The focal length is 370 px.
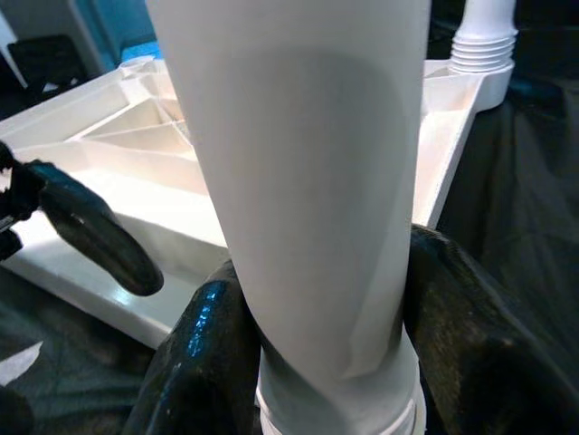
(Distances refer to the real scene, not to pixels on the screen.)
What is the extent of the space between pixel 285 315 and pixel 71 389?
0.547 feet

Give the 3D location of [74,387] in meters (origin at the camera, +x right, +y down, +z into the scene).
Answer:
(-0.105, 0.085, 0.177)

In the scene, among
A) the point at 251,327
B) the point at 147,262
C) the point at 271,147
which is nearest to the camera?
the point at 271,147

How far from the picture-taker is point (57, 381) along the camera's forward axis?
17.9 centimetres

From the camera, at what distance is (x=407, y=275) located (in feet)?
0.243

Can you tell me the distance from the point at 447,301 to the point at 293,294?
26mm

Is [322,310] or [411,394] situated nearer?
[322,310]

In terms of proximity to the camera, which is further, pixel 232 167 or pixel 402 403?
pixel 402 403

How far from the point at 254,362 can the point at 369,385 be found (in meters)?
0.024

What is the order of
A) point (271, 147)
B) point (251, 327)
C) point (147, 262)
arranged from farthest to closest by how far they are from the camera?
point (147, 262) → point (251, 327) → point (271, 147)

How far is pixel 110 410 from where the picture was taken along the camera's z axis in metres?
0.168

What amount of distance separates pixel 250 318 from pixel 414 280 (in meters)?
0.033

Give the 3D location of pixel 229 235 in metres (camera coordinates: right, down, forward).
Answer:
(-0.010, 0.004, 0.062)

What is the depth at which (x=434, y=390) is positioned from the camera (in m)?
0.066

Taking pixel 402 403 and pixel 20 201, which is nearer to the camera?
pixel 402 403

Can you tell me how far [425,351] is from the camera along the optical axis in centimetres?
6.8

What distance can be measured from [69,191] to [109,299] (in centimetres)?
6.7

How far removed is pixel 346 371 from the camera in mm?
71

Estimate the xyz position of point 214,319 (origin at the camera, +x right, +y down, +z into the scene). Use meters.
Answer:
(-0.013, 0.019, 0.065)

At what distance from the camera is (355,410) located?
0.078 metres

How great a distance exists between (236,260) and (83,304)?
0.651 ft

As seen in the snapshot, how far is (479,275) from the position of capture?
0.212ft

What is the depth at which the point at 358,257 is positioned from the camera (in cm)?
5.9
